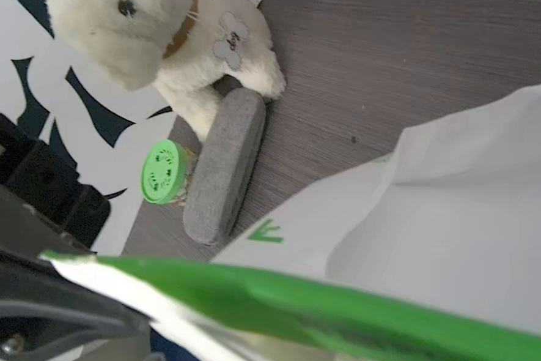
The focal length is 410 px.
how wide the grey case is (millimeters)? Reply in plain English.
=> The grey case: about 61 mm.
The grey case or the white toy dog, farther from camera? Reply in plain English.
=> My answer is the grey case.
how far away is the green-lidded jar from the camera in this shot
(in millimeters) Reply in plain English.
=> That's 454 mm.
